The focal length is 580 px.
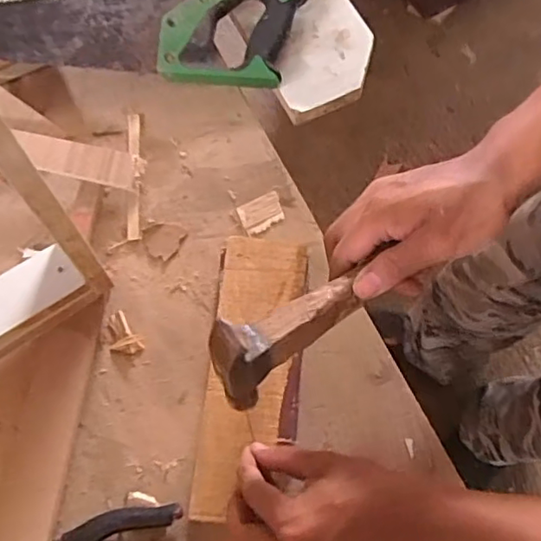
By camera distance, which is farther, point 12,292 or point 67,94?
point 67,94

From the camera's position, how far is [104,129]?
1.939 ft

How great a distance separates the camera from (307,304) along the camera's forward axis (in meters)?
0.392

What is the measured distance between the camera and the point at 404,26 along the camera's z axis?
154.0 cm

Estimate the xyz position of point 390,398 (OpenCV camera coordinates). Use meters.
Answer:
(0.099, 0.105, 0.477)

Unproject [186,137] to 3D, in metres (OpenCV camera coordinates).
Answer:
(-0.084, -0.133, 0.581)

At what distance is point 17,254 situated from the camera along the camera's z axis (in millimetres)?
550

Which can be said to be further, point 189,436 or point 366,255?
point 189,436

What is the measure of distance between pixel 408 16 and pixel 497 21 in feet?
0.837

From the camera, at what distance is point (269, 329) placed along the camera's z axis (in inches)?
15.05

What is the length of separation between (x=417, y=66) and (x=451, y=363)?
0.881 metres

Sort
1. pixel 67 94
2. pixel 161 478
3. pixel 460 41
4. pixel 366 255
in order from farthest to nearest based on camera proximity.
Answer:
1. pixel 460 41
2. pixel 67 94
3. pixel 161 478
4. pixel 366 255

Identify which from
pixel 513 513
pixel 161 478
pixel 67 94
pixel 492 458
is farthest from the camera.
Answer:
pixel 492 458

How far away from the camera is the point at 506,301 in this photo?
744 millimetres

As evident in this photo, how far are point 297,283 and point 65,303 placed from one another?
0.195 m

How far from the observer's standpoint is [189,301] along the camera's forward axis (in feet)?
1.707

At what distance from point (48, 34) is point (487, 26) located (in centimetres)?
135.0

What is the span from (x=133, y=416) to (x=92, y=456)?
45 mm

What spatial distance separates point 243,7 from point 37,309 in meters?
0.385

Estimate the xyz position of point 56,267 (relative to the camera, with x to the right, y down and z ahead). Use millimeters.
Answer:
(-176, -2, 479)

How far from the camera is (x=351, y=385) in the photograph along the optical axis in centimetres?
48.6

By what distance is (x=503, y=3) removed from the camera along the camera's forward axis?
61.68 inches

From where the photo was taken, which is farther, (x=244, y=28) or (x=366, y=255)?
(x=244, y=28)
